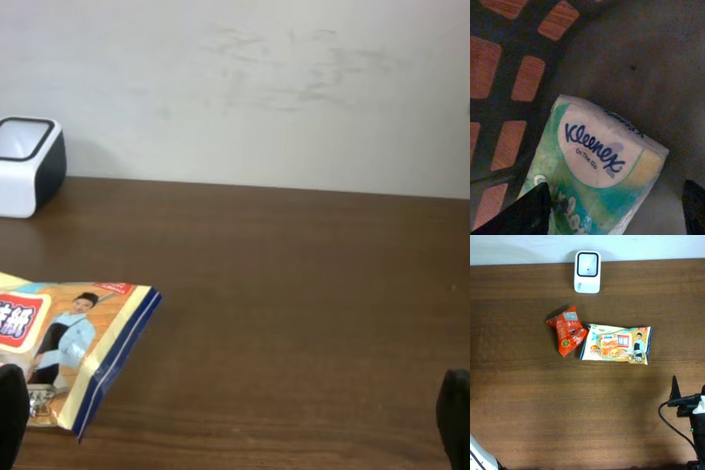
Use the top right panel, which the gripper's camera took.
With respect to the fingers, the dark basket near (504,60) is located on the left.
To be aimed dead at the dark basket near (504,60), I should move in my camera view up.
The dark basket near (504,60) sits 3.4 inches from the camera.
